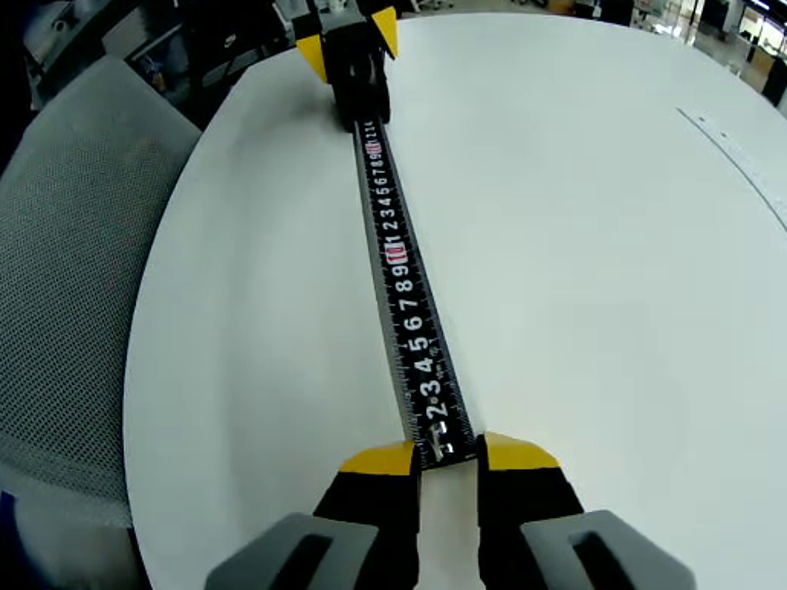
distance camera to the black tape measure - 13 centimetres
